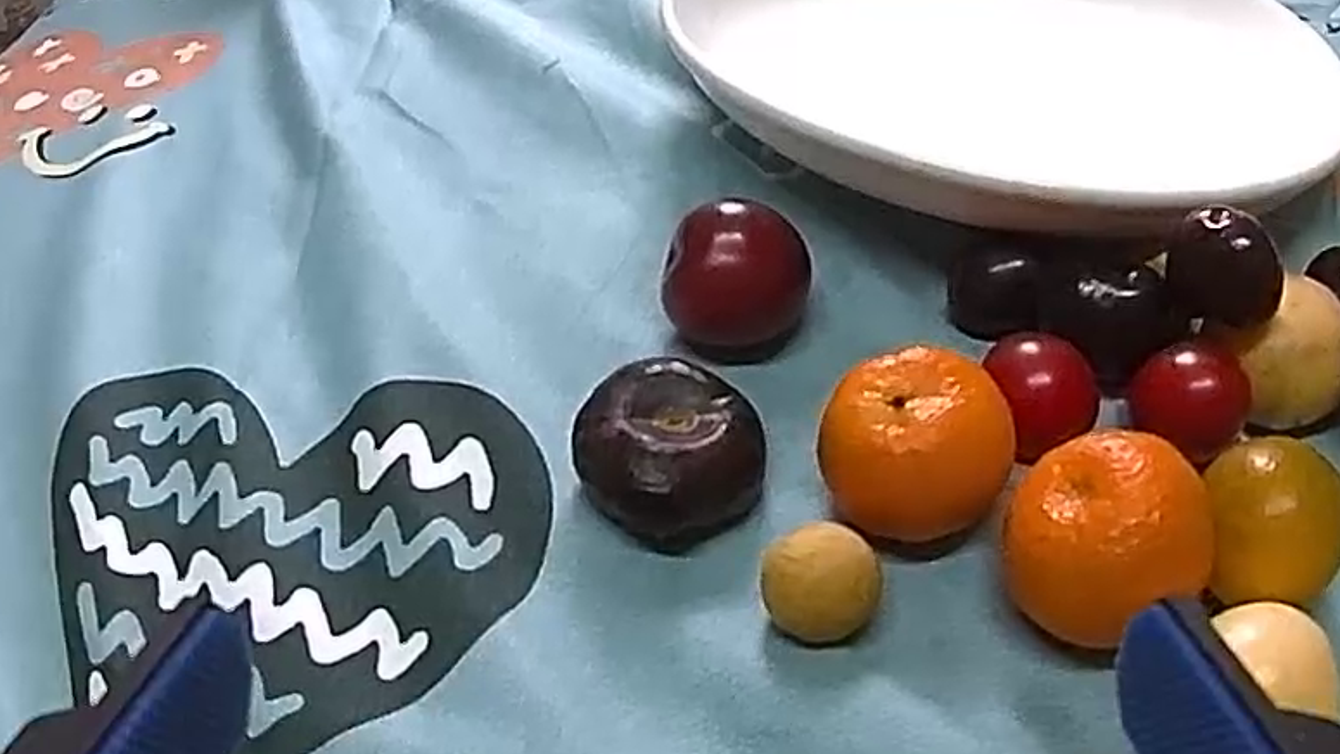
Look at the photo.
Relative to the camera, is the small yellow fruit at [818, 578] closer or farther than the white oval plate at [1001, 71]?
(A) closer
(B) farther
A
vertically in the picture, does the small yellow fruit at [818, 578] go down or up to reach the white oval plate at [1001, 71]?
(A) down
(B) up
B
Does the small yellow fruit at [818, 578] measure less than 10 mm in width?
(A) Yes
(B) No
B
